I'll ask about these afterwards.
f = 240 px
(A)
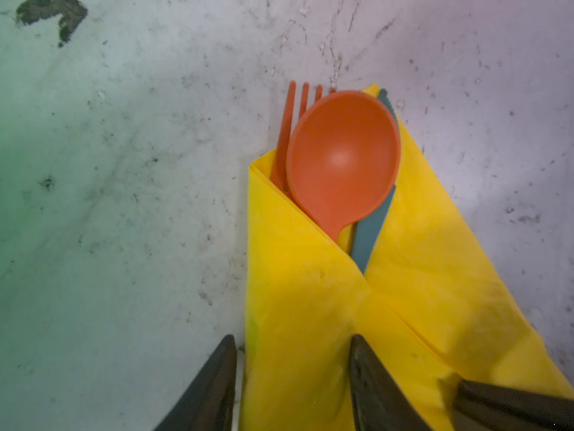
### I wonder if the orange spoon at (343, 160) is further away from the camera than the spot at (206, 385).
Yes.

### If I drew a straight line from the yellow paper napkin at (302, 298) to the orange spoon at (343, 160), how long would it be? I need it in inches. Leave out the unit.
2.0

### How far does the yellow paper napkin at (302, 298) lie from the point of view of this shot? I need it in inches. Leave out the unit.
3.4

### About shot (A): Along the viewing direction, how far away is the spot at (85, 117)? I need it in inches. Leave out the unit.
4.3

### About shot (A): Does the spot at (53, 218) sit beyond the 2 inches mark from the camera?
Yes.

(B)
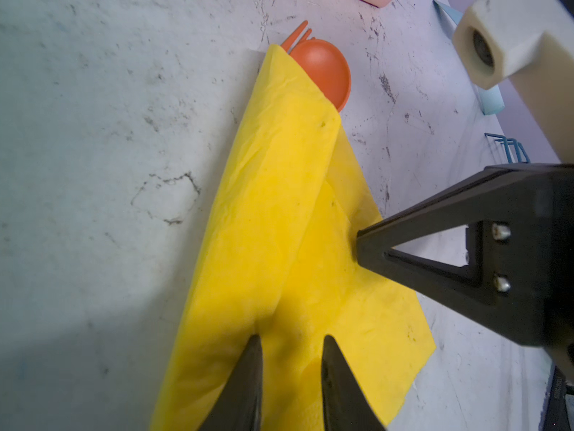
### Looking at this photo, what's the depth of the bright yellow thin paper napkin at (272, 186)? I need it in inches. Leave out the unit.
4.1

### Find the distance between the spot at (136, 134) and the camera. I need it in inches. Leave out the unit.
3.9

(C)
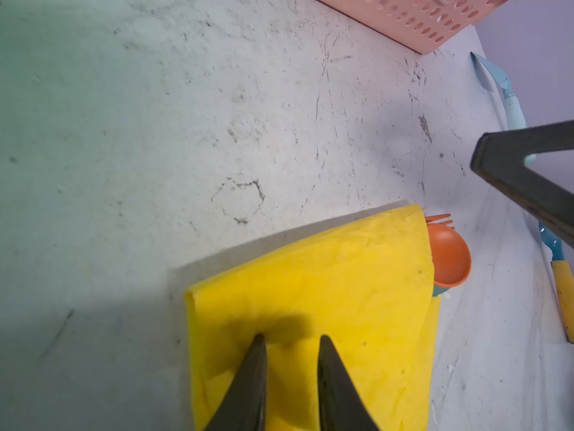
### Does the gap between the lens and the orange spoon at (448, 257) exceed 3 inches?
Yes.

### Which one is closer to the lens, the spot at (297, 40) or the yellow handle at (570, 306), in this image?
spot at (297, 40)

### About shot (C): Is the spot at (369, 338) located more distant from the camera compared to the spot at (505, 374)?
No.

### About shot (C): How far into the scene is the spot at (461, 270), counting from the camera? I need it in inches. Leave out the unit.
6.3

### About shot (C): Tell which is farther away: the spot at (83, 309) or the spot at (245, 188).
spot at (245, 188)

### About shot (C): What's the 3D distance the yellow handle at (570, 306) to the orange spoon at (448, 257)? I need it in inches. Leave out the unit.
12.3

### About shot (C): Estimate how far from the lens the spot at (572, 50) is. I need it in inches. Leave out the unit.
15.8

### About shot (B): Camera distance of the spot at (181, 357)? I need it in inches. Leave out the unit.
3.3

